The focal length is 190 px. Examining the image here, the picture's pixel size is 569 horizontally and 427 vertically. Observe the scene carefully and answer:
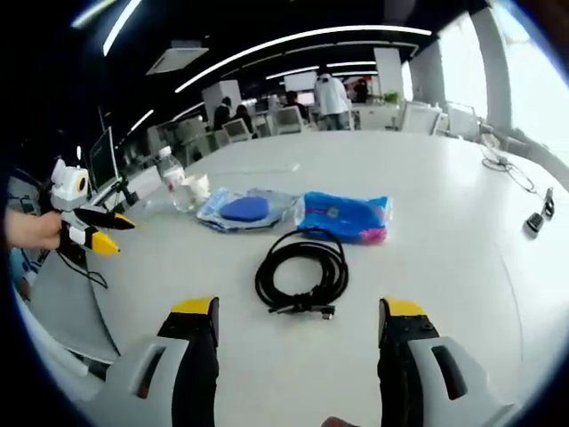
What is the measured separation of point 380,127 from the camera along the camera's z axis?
101.78 inches

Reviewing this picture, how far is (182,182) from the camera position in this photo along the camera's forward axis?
0.39 m

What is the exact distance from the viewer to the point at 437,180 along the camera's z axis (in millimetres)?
354

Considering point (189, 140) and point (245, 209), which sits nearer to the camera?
point (245, 209)

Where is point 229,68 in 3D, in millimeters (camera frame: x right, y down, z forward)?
(-1837, -4203, 3814)

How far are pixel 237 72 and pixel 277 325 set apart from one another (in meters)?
5.95

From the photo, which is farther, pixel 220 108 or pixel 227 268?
pixel 220 108

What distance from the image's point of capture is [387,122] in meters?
2.51

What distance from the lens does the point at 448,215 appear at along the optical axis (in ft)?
0.82

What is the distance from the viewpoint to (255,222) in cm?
32.5

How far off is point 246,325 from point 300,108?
2.89m

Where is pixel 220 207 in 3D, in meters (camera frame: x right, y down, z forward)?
(-0.163, -0.021, 0.391)

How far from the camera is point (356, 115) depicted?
8.413 feet

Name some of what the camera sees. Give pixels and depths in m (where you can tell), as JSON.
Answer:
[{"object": "cable", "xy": [302, 271]}, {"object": "pad packet", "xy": [242, 209], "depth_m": 0.361}, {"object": "blue packet", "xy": [344, 216], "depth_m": 0.282}]

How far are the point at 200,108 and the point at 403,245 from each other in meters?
6.05

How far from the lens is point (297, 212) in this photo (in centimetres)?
29.5

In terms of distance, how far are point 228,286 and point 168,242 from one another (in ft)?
0.71

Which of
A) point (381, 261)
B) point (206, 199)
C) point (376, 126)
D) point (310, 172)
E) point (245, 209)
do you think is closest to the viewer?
point (381, 261)
